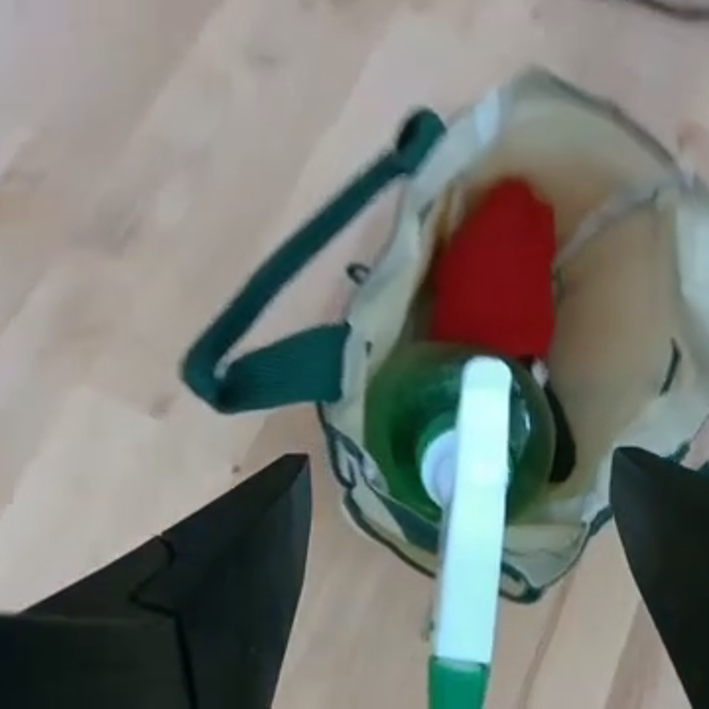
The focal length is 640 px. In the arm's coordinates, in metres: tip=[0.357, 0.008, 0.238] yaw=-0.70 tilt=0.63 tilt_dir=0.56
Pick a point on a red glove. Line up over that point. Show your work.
Red glove: pixel (495, 262)
Spot straight below the gripper: (355, 495)
Gap right in the picture ≈ 0.074 m
Gap up in the picture ≈ 0.112 m
Picture right, in the arm's axes = (cos(yaw), sin(yaw)) = (cos(-0.70), sin(-0.70)) = (0.765, -0.644)
Picture up, in the arm's axes = (-sin(yaw), cos(yaw)) = (0.644, 0.765)
Move = gap right × picture right + gap up × picture up = 0.074 × (0.765, -0.644) + 0.112 × (0.644, 0.765) = (0.129, 0.038) m
Goal = tip + move = (0.357, 0.008) + (0.129, 0.038) = (0.486, 0.046) m
Distance to move = √(0.129² + 0.038²) = 0.134 m
Lined up before moving (within 0.02 m)? 0.134 ≥ 0.02, so no
